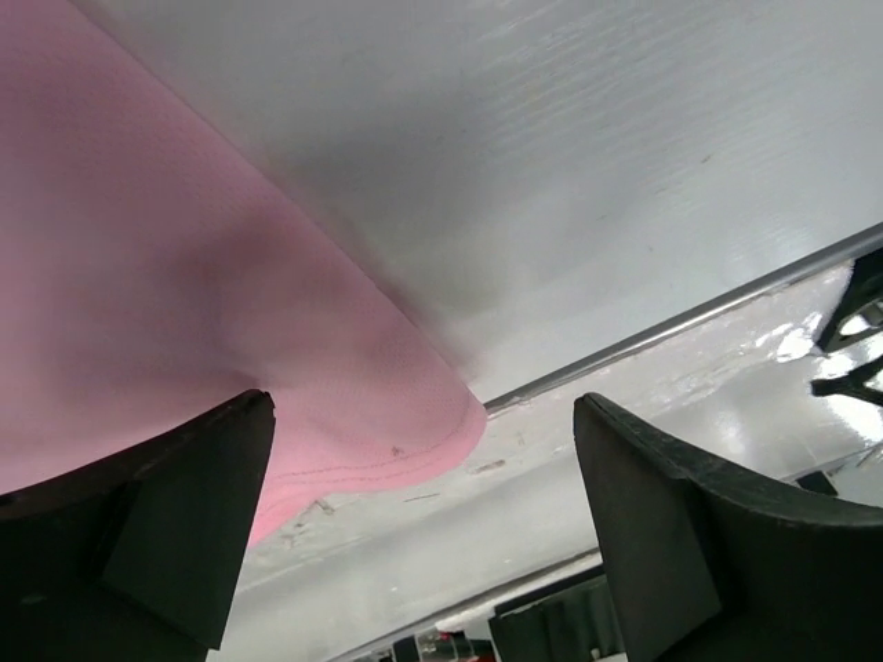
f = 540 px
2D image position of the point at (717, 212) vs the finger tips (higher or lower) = higher
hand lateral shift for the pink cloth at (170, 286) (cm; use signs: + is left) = +5
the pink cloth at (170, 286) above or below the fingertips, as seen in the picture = above
